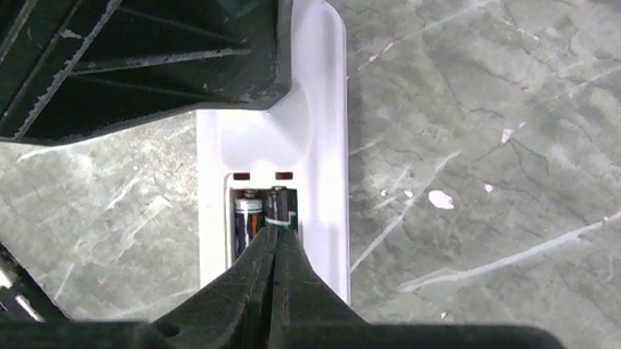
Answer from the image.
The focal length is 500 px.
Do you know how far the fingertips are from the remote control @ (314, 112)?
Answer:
40 mm
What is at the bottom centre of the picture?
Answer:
It is the black gripper, with its fingers pointing up into the picture.
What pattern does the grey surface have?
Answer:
It has a marble-like pattern with pale veins and thin dark lines.
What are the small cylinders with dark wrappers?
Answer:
Batteries
